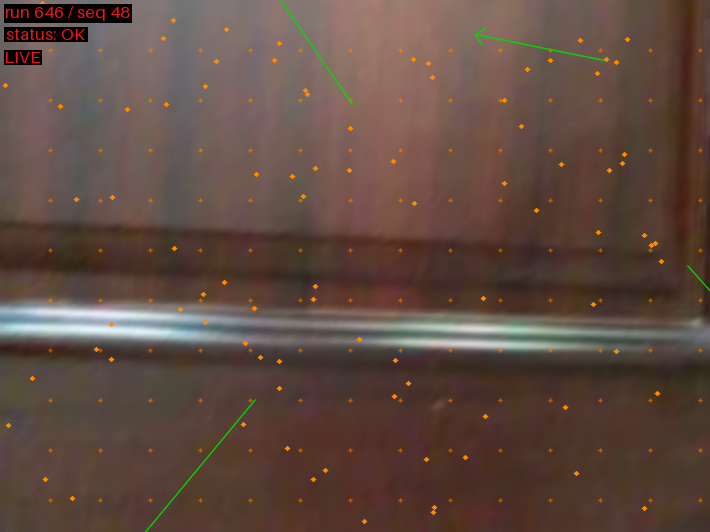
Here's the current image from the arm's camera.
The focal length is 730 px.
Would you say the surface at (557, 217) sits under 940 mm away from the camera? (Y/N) Y
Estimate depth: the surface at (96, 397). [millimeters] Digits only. 373
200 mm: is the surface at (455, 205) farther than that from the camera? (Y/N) Y
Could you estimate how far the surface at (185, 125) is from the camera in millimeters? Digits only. 379
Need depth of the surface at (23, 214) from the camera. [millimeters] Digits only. 375
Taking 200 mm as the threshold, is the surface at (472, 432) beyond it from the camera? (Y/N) Y
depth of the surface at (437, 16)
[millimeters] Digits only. 386
